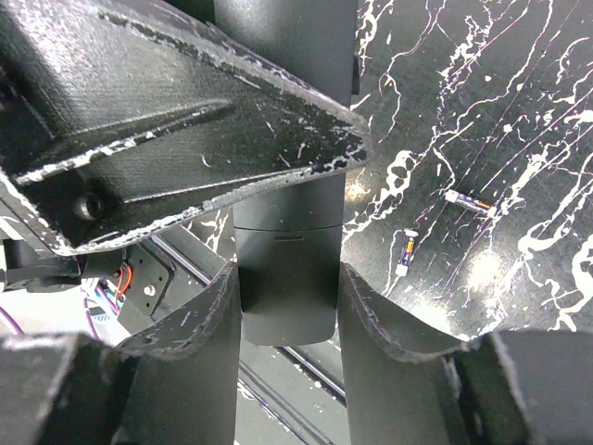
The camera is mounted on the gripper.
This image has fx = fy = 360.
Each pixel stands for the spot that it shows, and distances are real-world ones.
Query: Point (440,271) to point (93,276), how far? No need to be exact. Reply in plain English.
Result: They're about 40 cm apart.
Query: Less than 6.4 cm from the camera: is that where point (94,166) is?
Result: No
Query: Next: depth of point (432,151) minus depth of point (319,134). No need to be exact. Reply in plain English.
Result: Point (432,151) is farther by 25 cm.
